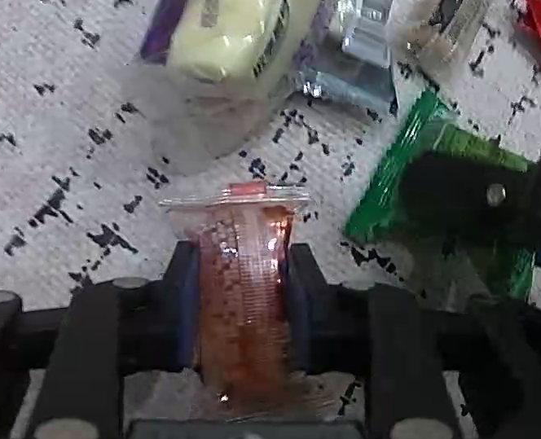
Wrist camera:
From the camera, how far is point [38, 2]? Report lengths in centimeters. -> 16.8cm
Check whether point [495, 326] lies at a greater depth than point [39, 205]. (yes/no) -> no
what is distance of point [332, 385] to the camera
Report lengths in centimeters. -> 15.5cm
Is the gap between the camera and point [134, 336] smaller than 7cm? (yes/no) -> no
